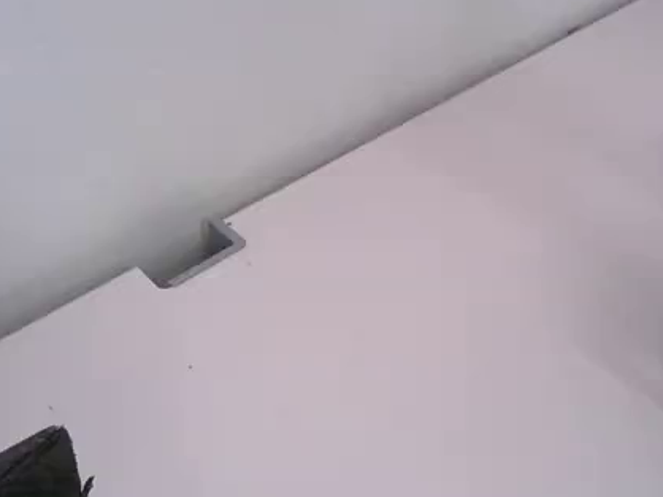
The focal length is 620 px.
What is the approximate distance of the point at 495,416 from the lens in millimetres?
343

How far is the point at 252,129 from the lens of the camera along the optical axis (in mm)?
453

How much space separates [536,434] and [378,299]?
127mm

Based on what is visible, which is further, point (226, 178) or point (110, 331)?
point (226, 178)

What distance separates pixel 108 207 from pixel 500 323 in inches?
10.23

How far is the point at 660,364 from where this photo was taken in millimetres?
372

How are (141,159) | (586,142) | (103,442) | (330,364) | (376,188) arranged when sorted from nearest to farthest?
(103,442) < (330,364) < (141,159) < (376,188) < (586,142)

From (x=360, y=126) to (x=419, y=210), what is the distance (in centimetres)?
11.4

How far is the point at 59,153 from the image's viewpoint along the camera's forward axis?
1.175 feet

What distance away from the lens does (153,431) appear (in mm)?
332

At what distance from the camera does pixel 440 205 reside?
0.475 metres

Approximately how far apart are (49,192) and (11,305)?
77 millimetres

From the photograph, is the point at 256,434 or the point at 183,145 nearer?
the point at 256,434

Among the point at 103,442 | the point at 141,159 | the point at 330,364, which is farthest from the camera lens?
the point at 141,159

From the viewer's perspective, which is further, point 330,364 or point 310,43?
point 310,43

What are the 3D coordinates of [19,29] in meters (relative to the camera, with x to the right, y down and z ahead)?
(-0.150, -0.106, 0.307)

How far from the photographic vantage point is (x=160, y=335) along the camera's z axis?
1.236 feet

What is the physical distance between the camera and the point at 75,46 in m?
0.330

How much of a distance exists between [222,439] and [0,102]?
204mm

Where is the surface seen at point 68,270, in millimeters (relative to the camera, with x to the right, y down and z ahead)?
(-167, 14, 407)

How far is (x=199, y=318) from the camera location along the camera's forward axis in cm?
38.7

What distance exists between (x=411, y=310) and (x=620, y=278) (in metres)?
0.157

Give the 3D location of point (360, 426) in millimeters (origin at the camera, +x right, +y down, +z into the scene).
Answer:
(16, 96, 337)
